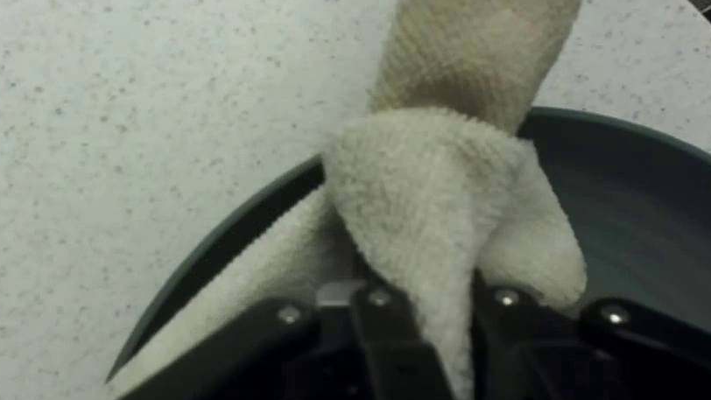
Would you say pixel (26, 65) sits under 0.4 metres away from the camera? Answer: Yep
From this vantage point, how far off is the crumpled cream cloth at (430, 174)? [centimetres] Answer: Approximately 14.3 centimetres
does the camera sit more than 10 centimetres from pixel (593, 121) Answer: Yep
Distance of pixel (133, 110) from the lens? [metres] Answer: Approximately 0.201 metres
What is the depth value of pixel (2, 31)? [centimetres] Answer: Approximately 19.6 centimetres
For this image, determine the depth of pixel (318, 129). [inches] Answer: Approximately 8.4 inches
